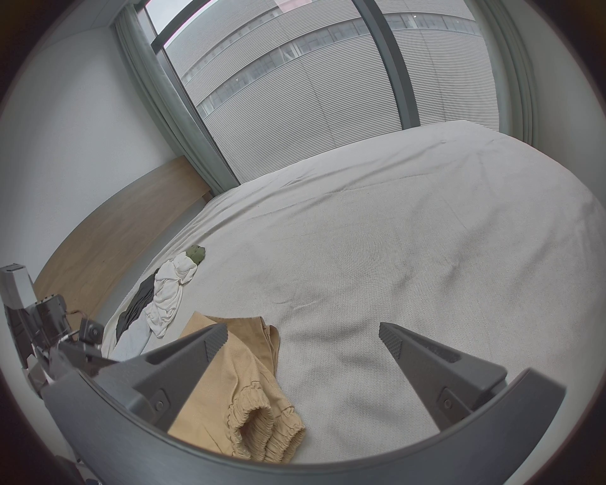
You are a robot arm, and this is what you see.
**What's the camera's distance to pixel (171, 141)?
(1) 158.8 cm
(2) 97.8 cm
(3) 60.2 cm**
2

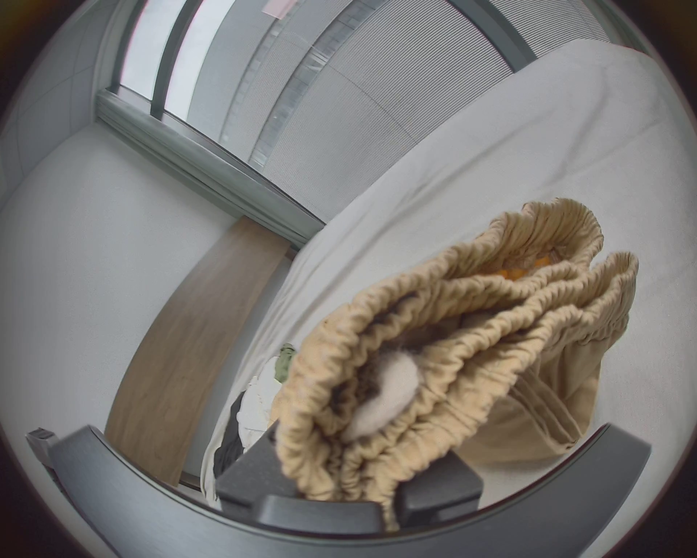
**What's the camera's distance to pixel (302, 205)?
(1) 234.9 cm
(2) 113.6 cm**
2

